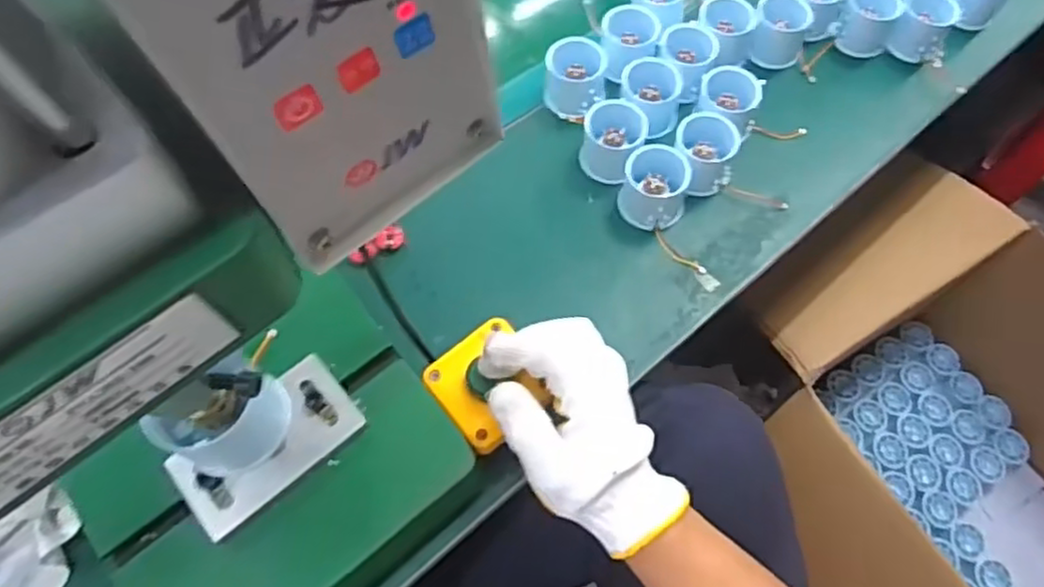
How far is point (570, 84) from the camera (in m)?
0.615
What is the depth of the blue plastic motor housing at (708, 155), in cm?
61.1
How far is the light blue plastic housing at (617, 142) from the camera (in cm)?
60.9
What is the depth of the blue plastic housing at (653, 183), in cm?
59.1
